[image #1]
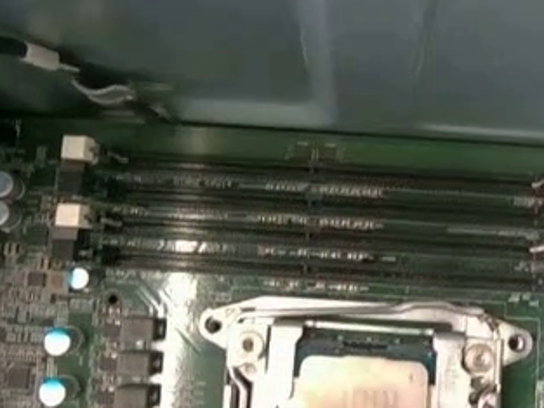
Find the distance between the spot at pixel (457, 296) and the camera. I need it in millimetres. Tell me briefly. Estimated at 208 millimetres.
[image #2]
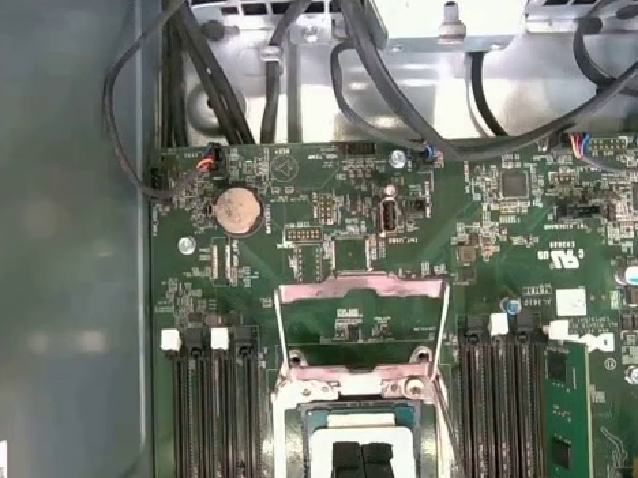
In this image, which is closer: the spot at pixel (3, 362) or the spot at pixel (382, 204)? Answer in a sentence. The closer one is the spot at pixel (3, 362).
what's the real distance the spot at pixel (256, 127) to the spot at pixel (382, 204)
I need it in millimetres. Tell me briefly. Close to 76 millimetres.
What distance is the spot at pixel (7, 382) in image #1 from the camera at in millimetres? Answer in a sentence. The camera is 221 millimetres from the spot at pixel (7, 382) in image #1.
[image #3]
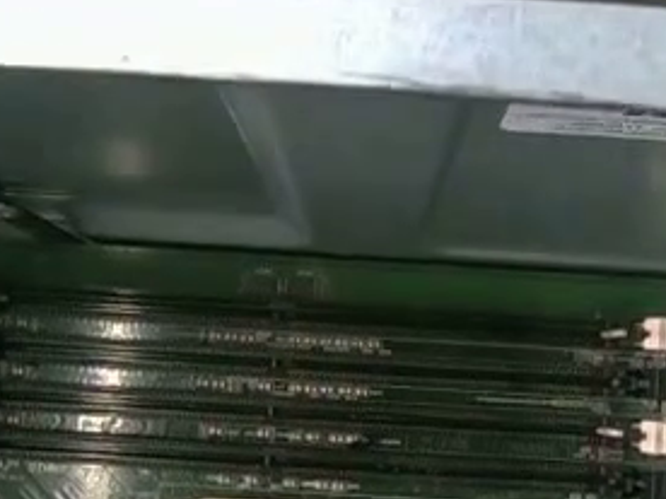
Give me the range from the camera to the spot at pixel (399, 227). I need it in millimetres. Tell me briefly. Approximately 181 millimetres.
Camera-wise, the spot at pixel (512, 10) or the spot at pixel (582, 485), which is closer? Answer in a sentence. It looks like the spot at pixel (512, 10) is nearer.
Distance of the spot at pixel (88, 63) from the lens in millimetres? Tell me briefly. Roughly 61 millimetres.
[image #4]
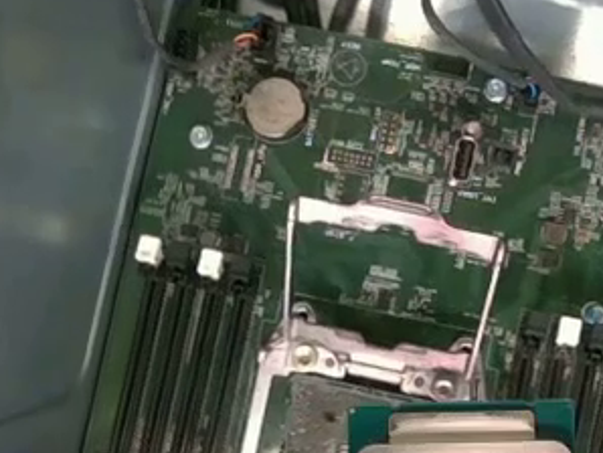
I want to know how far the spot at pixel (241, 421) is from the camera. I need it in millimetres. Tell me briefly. About 273 millimetres from the camera.
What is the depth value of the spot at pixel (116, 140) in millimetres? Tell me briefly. Close to 262 millimetres.
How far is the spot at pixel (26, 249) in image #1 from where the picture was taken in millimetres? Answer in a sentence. The camera is 228 millimetres from the spot at pixel (26, 249) in image #1.
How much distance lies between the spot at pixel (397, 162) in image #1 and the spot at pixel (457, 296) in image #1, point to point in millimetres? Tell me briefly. 46 millimetres
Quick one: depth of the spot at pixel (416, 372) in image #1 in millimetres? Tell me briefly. 198 millimetres or so.
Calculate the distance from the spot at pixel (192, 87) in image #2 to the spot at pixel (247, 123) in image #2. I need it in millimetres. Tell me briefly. roughly 31 millimetres
